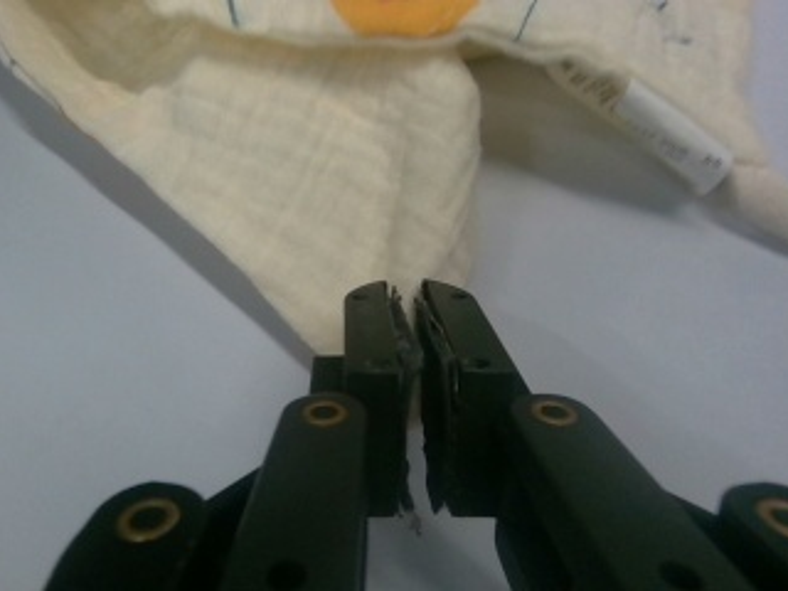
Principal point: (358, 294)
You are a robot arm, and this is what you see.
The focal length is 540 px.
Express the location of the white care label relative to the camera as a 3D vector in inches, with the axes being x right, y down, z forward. 2.6, -1.4, 4.6
